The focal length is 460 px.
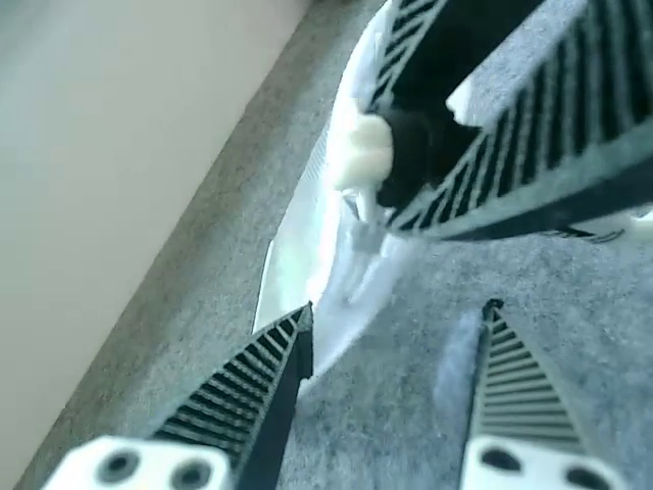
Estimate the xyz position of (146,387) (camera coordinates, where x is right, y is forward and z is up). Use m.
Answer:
(-0.144, 0.373, -0.116)

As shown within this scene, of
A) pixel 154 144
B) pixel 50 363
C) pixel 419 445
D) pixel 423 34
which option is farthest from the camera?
pixel 154 144

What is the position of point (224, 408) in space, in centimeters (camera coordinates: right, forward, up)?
(-1.9, 8.9, -3.2)

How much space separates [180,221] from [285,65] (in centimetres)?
21.9

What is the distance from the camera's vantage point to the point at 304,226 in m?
0.358

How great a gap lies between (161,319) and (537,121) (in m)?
0.396

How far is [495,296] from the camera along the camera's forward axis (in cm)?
23.2

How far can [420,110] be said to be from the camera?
3.63 inches

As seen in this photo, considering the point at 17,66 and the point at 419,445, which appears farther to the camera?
the point at 17,66

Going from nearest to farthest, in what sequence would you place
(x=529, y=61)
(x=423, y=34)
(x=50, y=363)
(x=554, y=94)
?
(x=554, y=94), (x=423, y=34), (x=529, y=61), (x=50, y=363)

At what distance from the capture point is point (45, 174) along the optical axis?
1.386 feet

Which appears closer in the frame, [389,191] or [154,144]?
[389,191]

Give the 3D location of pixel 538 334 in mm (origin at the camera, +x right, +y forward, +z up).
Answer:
(97, 211, -41)

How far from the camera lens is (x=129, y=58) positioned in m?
0.464

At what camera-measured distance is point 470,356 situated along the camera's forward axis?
8.81 inches

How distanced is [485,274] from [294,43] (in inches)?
16.92

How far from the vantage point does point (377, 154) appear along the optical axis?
0.086 meters

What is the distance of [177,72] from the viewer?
1.633ft

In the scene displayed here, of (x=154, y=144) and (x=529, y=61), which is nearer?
(x=529, y=61)

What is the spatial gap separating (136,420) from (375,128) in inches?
13.83

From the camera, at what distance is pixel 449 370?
22.7cm
